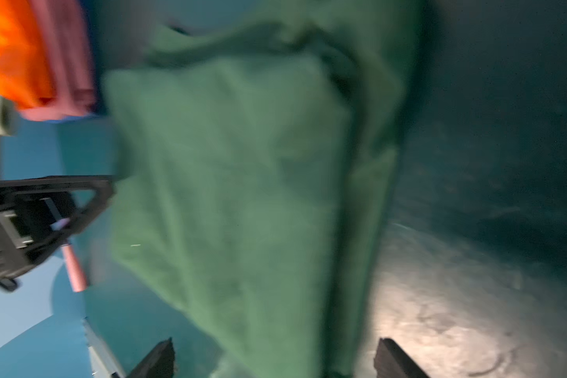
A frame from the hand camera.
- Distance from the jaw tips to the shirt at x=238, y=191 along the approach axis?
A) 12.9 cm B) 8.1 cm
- B
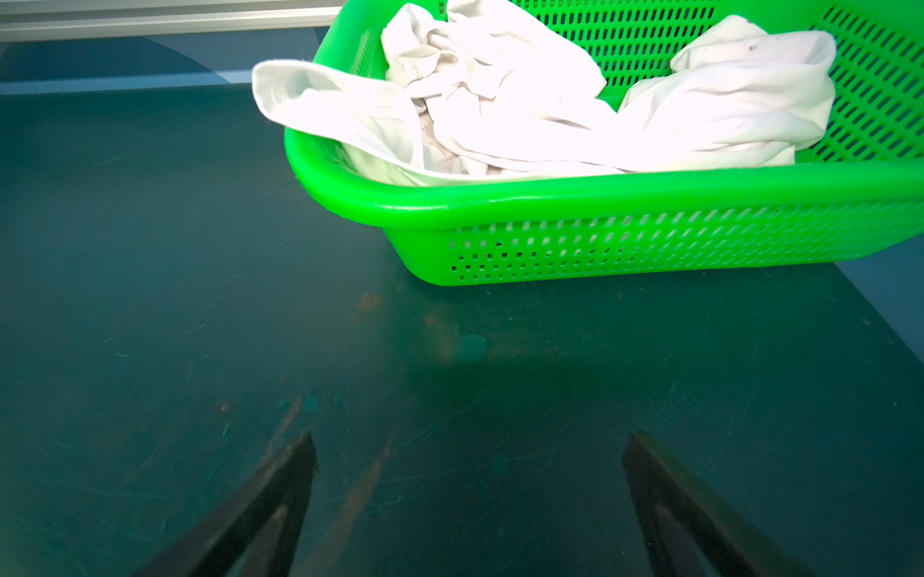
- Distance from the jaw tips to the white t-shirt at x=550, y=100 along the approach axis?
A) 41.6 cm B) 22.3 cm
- B
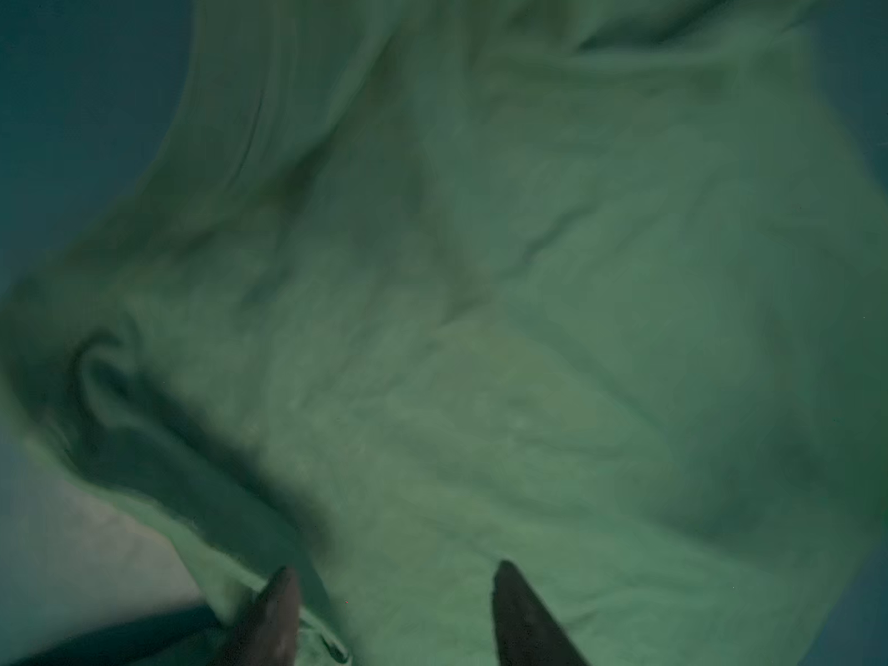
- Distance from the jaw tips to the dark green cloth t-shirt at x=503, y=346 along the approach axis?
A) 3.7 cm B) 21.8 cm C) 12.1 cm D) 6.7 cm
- C
